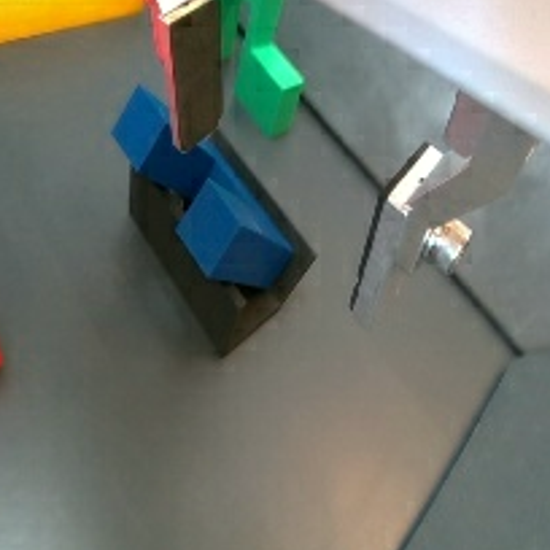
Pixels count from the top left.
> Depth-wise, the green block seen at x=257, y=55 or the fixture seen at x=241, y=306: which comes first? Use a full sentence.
Of the green block seen at x=257, y=55 and the fixture seen at x=241, y=306, the lower depth value goes to the fixture.
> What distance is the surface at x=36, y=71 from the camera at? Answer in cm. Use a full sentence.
From the viewpoint of this photo, the surface at x=36, y=71 is 36.7 centimeters away.
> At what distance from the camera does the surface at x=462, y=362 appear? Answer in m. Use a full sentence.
The z-distance from the camera to the surface at x=462, y=362 is 0.368 meters.
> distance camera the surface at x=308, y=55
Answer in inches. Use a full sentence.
The surface at x=308, y=55 sits 18.6 inches from the camera.
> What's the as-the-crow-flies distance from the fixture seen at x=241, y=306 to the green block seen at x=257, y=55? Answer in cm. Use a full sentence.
The straight-line distance between the fixture seen at x=241, y=306 and the green block seen at x=257, y=55 is 22.8 centimeters.
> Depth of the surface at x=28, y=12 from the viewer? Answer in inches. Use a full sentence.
Measured from the camera, the surface at x=28, y=12 is 14.7 inches away.
